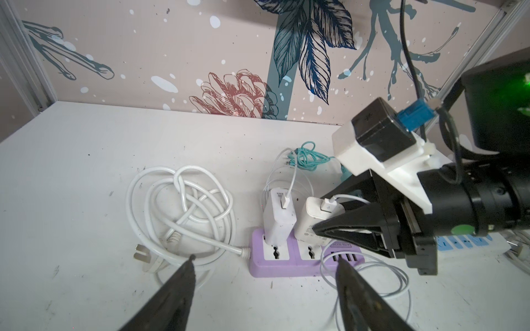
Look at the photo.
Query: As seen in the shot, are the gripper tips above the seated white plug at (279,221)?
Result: no
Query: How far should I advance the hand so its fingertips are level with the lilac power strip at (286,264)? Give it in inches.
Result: 3.6 inches
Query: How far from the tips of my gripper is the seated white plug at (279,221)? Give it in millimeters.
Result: 123 millimeters
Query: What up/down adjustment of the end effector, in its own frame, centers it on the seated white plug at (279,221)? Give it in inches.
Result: down: 2.7 inches
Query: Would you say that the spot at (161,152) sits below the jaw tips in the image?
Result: no
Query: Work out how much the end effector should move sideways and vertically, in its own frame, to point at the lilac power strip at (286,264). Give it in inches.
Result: right: 1.1 inches, down: 5.0 inches
